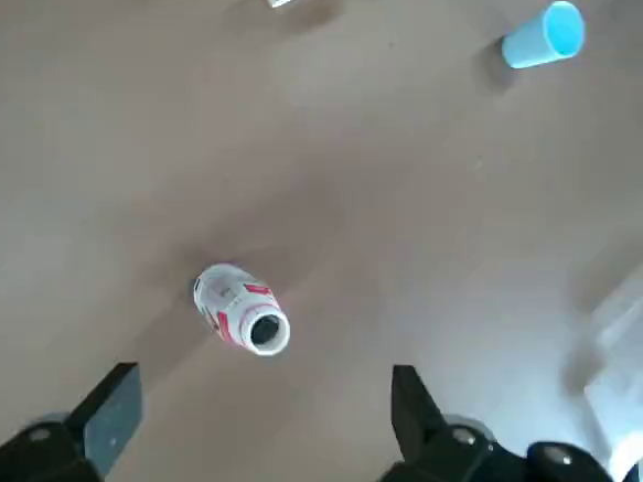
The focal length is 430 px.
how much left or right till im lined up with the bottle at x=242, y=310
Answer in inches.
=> left: 1.4 inches
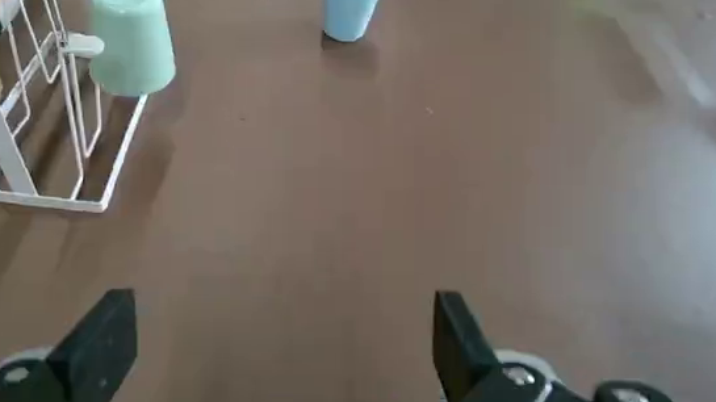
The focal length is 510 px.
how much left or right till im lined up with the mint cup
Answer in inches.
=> left: 5.7 inches
